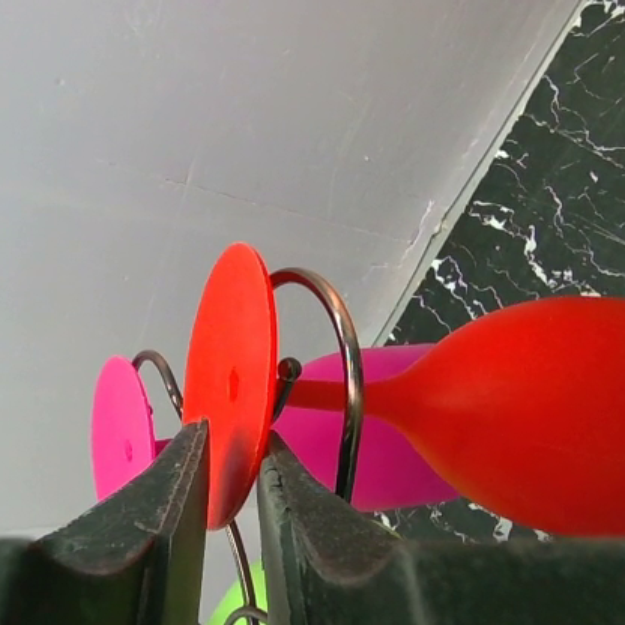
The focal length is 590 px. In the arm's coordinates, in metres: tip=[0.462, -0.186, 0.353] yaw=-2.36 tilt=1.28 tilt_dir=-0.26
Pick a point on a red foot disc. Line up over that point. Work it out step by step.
Red foot disc: pixel (232, 362)
Spot straight below the gripper: (231, 439)
Offset right in the image ≈ -0.002 m
Offset up in the image ≈ 0.020 m
Image right, in the arm's axes = (cos(yaw), sin(yaw)) = (cos(-2.36), sin(-2.36)) = (-0.710, -0.704)
Image up, in the arm's axes = (-sin(yaw), cos(yaw)) = (0.704, -0.710)
Move = offset right × image right + offset up × image up = -0.002 × (-0.710, -0.704) + 0.020 × (0.704, -0.710) = (0.015, -0.013) m
Target = tip + move = (0.462, -0.186) + (0.015, -0.013) = (0.477, -0.199) m
Distance to move = √(0.015² + (-0.013)²) = 0.01985 m
Lined up to begin with (within 0.02 m)? 0.01985 < 0.02, so yes
